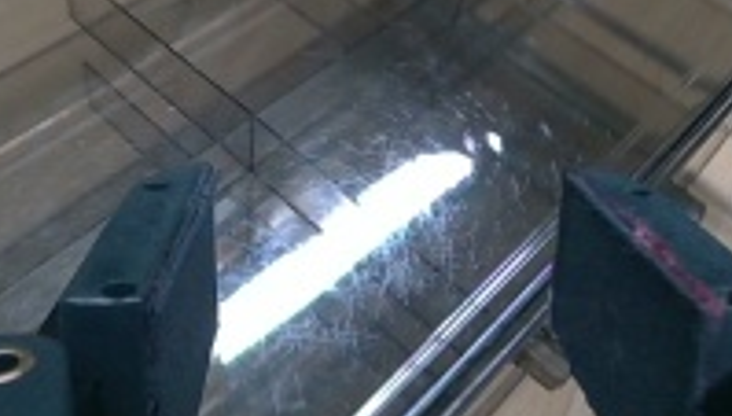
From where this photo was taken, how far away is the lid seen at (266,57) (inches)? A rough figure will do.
11 in.
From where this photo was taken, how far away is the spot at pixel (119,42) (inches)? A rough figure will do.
7 in.
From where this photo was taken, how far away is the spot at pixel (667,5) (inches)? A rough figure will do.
10 in.
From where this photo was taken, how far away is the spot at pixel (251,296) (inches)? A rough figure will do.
9 in.
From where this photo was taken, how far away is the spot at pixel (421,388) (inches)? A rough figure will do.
5 in.
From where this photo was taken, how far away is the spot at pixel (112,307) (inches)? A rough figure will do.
3 in.
